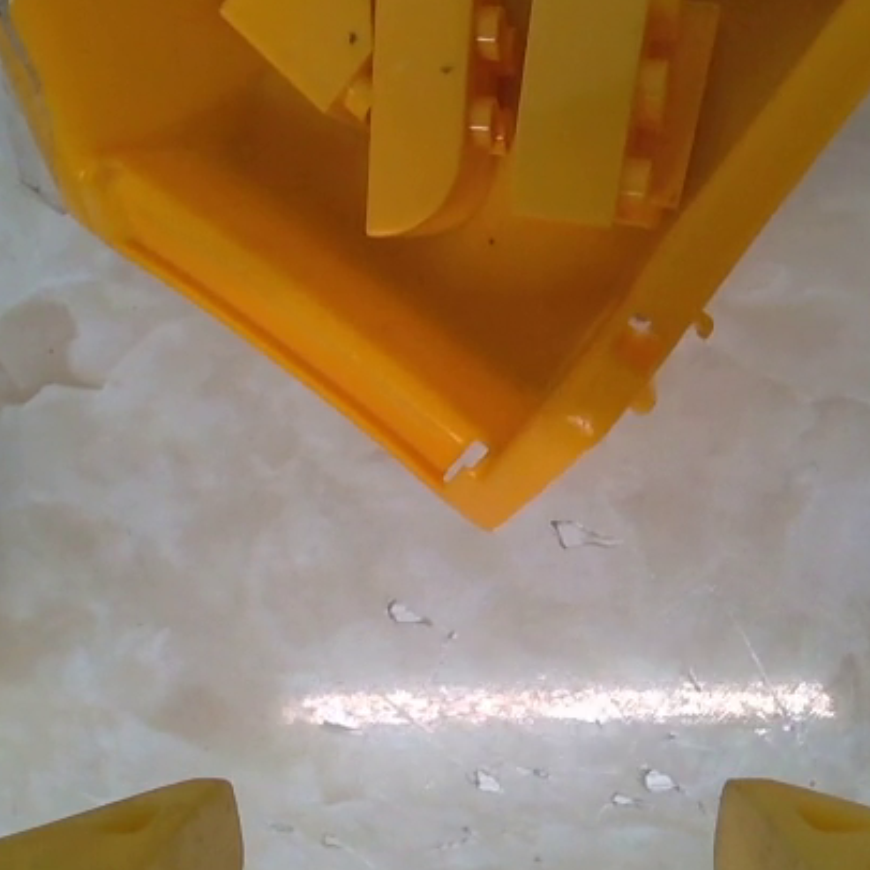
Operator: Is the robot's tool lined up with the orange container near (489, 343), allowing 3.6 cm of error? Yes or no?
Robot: Yes.
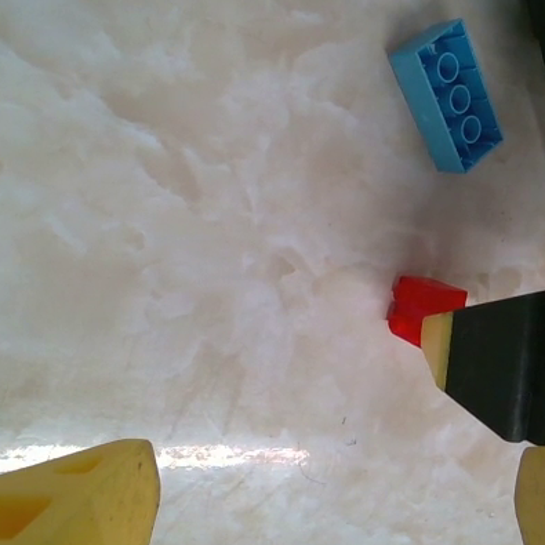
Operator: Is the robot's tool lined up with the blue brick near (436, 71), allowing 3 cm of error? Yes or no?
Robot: No.
